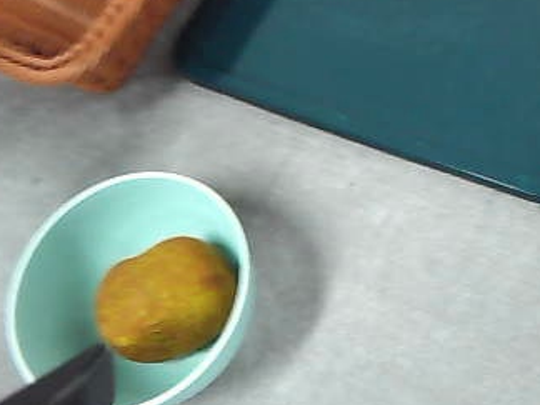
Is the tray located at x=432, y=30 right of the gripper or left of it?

Right.

